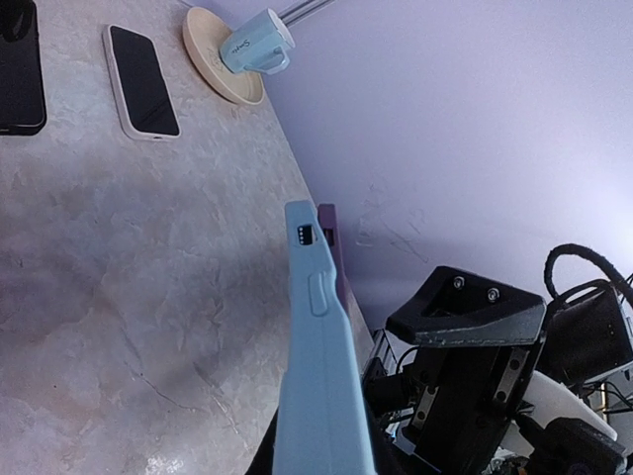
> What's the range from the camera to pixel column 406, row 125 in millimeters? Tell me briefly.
About 670mm.
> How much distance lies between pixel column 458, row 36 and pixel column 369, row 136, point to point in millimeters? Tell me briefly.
~295mm
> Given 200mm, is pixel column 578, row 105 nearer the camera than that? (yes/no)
No
